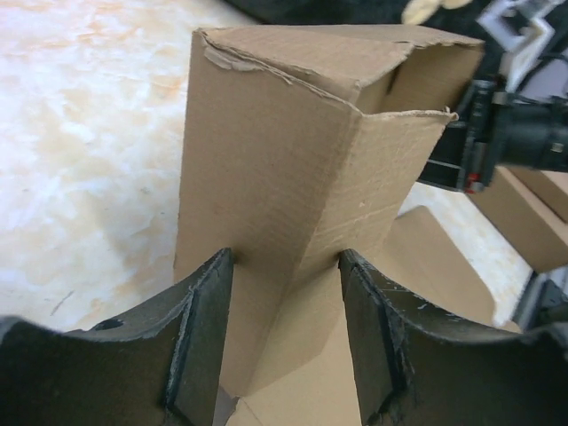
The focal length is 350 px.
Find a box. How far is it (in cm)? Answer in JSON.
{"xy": [525, 221], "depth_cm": 53.7}
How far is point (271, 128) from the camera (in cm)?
11.8
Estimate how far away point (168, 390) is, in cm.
7.1
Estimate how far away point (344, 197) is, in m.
0.123
